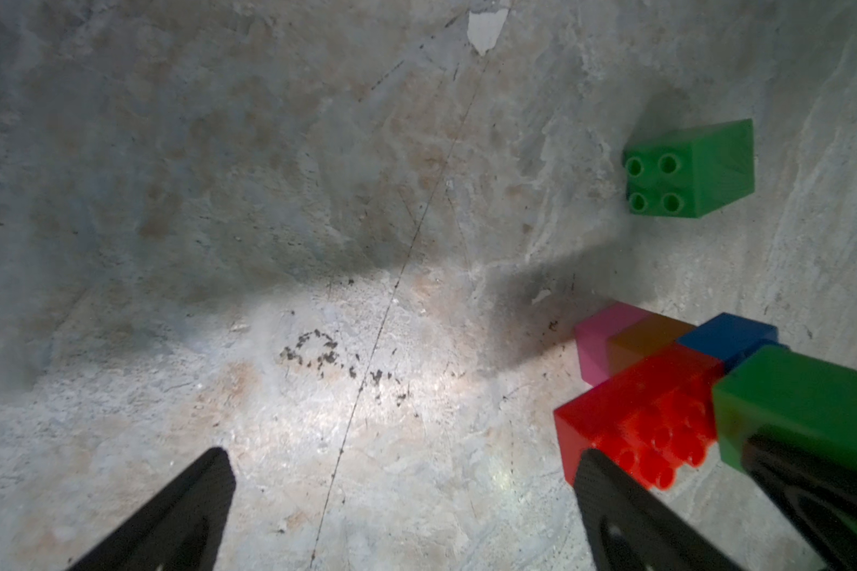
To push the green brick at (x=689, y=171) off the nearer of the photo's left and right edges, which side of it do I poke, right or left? Left.
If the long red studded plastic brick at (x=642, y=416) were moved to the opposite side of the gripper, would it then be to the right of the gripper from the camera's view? No.
